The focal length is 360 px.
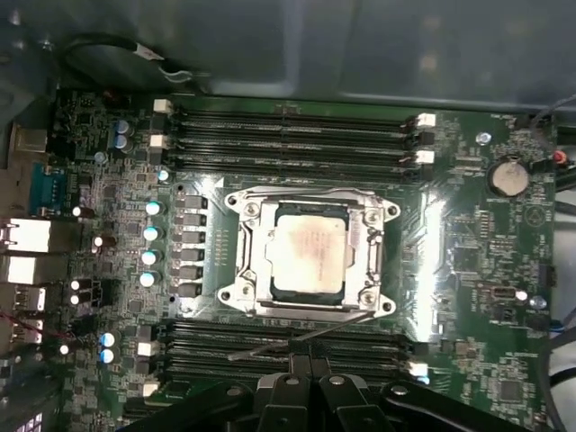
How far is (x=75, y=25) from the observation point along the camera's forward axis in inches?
6.09

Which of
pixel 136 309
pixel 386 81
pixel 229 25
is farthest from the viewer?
pixel 136 309

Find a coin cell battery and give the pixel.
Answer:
[509, 176]

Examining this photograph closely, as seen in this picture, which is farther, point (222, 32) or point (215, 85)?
point (215, 85)

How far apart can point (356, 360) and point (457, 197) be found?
11.4 cm

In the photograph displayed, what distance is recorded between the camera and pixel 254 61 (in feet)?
0.600

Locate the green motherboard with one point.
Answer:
[468, 225]

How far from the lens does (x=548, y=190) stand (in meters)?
0.212

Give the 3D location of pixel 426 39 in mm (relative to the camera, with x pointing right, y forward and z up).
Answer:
(58, 148, 76)

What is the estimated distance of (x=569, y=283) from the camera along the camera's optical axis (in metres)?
0.224

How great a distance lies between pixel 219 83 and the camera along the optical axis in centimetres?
21.1

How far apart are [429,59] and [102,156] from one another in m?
0.190

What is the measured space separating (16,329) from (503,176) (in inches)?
11.53

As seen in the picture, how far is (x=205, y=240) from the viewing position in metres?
0.214

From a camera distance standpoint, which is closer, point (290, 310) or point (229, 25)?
point (229, 25)

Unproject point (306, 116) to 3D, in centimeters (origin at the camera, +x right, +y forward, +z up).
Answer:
(1.1, 21.3, 6.2)

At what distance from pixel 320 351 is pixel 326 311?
0.023 m

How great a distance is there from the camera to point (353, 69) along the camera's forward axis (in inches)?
7.05

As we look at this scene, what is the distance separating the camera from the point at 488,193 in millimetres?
213
